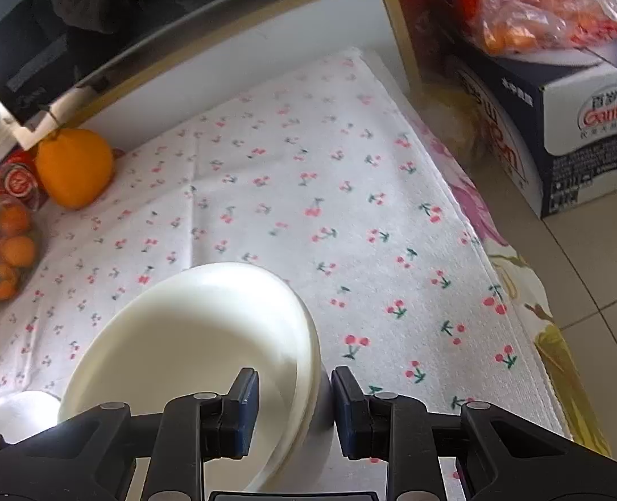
sensor-to-point (185, 172) distance ... 40.7 cm
straight-line distance point (181, 316) to point (232, 227) ... 17.3 cm
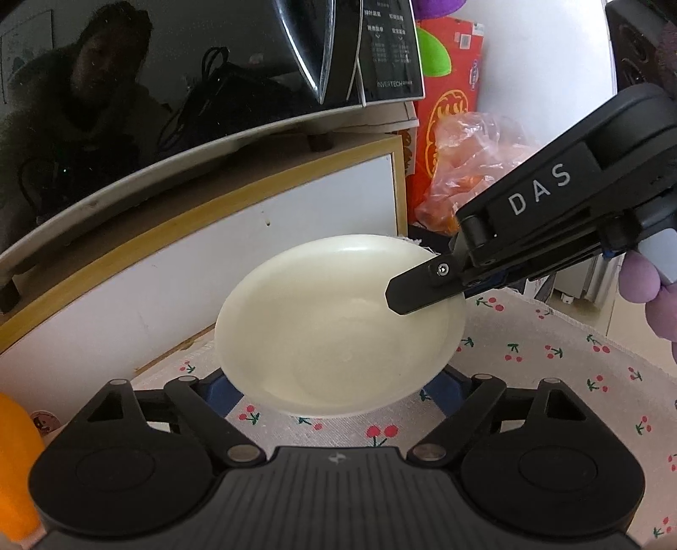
sensor-to-point (495, 350) distance ... 15.7 cm
straight-line distance point (273, 152) to point (260, 423) ... 22.2 cm
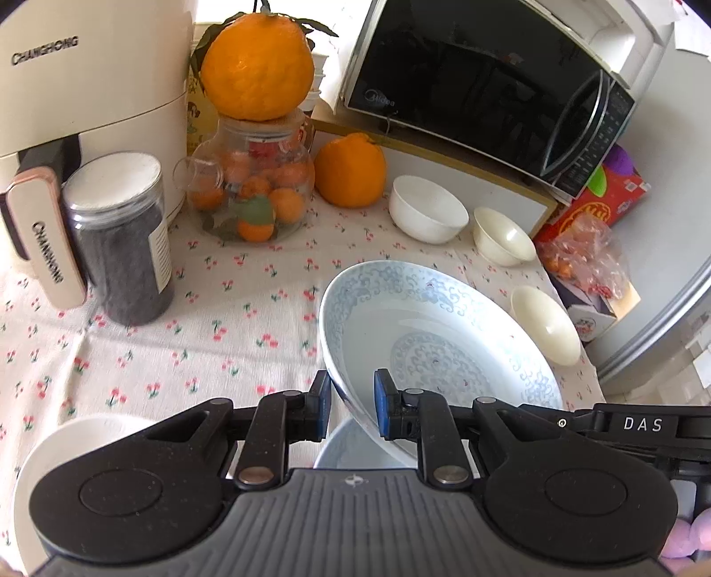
sensor-to-point (327, 503) distance ... 5.0 cm
straight-line distance point (183, 431) to point (165, 115) ... 24.2 cm
